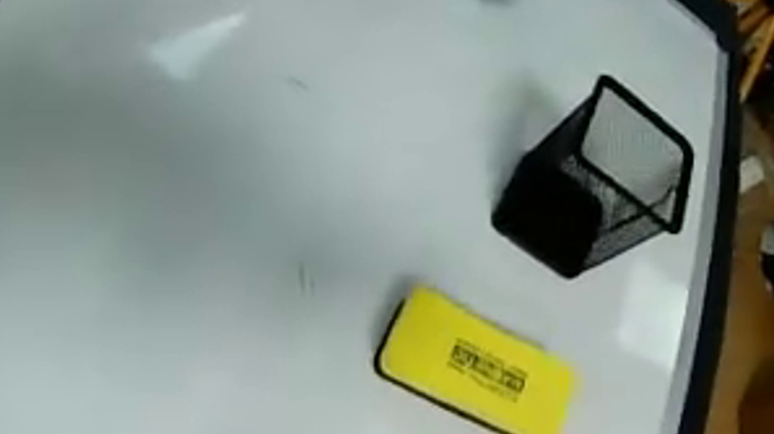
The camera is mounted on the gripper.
Question: Determine the physical width of the yellow eraser seen at (445, 354). Round it.
Answer: roughly 5 cm

Question: The yellow eraser seen at (445, 354) — depth? Round it.
Answer: roughly 28 cm

Question: Compute the depth of the basket seen at (601, 185) in camera coordinates. Round it.
Answer: roughly 29 cm

